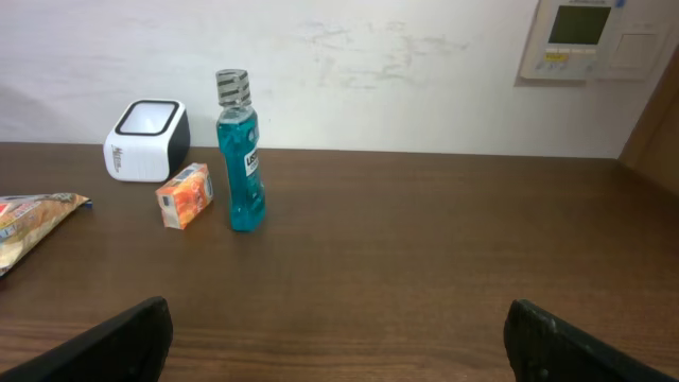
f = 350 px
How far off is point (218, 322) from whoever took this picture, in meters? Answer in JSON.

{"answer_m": 0.294}

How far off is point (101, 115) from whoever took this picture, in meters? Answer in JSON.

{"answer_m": 0.593}

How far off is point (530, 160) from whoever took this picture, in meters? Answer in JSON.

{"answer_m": 0.630}

